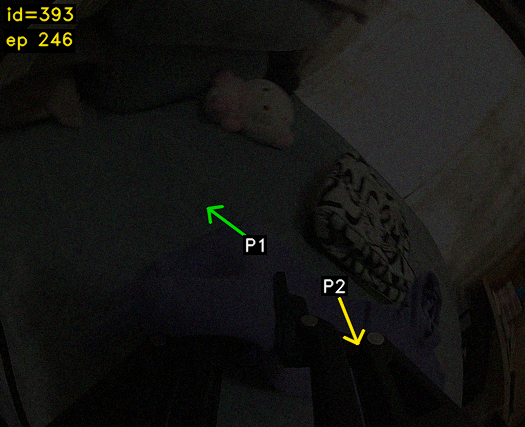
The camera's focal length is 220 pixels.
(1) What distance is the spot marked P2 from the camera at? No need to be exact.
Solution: 0.07 metres
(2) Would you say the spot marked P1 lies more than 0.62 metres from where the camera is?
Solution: No
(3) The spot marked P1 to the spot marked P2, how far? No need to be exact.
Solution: 0.24 metres
